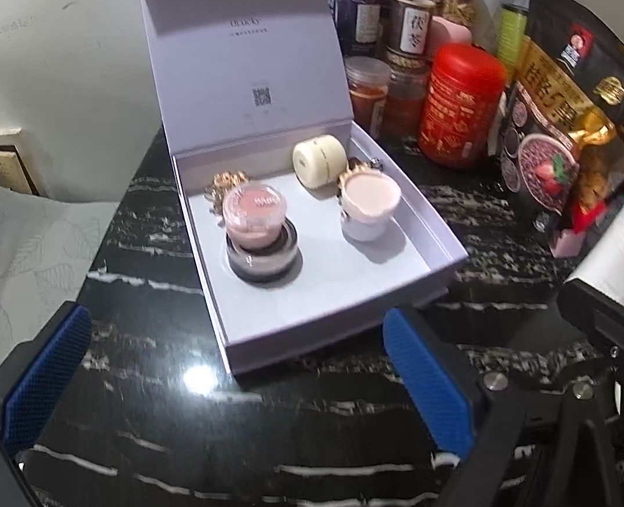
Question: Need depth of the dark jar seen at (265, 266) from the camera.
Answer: Somewhere near 12.4 inches.

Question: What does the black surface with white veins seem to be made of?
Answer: It seems to be made of polished marble or a material that imitates it.

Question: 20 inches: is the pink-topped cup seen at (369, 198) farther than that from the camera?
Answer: Nope.

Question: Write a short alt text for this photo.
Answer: Robot gripper fingers reach over a dark countertop toward small cosmetic-style containers, with food packages behind them.

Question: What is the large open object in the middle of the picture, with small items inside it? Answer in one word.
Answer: Box

